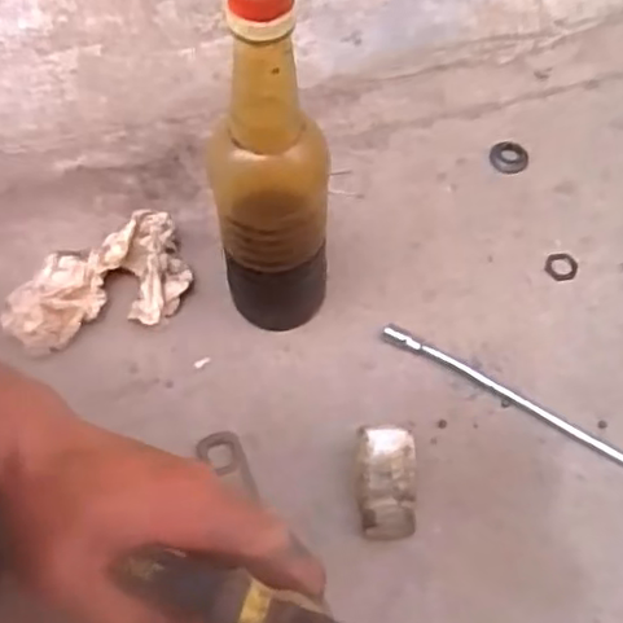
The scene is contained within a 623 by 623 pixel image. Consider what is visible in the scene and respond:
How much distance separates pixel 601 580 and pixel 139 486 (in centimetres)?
34.7

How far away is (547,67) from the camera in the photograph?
2.467 ft

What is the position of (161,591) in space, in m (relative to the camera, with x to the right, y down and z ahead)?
(-0.060, 0.111, 0.304)

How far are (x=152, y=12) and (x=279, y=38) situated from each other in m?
0.380

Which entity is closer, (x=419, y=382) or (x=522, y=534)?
(x=522, y=534)

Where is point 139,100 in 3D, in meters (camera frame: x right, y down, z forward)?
(-0.154, -0.188, 0.720)

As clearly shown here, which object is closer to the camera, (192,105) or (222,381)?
(222,381)

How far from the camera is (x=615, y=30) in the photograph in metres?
0.771

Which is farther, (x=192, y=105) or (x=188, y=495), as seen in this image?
(x=192, y=105)

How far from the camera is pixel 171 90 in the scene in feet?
2.366

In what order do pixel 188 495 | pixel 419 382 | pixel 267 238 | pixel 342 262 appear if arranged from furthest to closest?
pixel 342 262 > pixel 419 382 > pixel 267 238 > pixel 188 495

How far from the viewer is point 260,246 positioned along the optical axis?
518 millimetres

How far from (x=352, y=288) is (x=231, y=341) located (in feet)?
0.357

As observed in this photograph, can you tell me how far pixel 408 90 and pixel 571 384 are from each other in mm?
315

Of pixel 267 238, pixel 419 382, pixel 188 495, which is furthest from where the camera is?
pixel 419 382

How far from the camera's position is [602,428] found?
1.884 ft

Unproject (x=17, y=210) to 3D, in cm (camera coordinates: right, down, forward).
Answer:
(-25.2, -8.6, 68.3)

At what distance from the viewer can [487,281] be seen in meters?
0.636

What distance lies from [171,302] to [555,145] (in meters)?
0.367

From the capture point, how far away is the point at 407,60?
0.743 metres

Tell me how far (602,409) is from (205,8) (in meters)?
0.497

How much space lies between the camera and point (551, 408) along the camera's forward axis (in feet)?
1.909

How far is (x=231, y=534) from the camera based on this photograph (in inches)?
12.19
